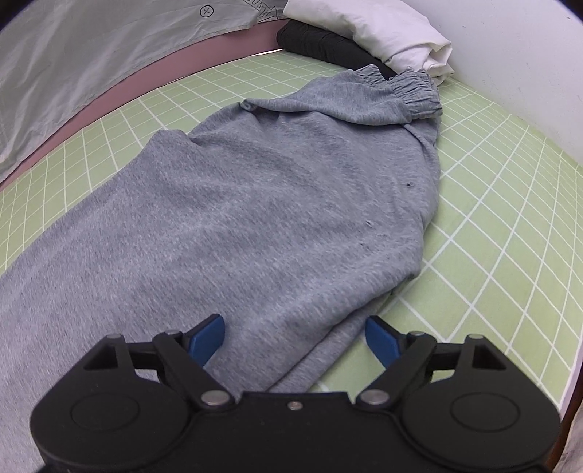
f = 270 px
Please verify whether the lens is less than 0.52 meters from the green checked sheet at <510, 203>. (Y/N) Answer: Y
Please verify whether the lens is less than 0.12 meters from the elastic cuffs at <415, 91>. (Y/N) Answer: N
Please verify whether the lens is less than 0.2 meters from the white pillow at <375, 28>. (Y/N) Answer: N
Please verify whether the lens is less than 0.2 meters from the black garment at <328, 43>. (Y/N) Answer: N
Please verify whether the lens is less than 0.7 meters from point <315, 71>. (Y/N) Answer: Y
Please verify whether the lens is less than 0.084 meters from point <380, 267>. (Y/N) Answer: N
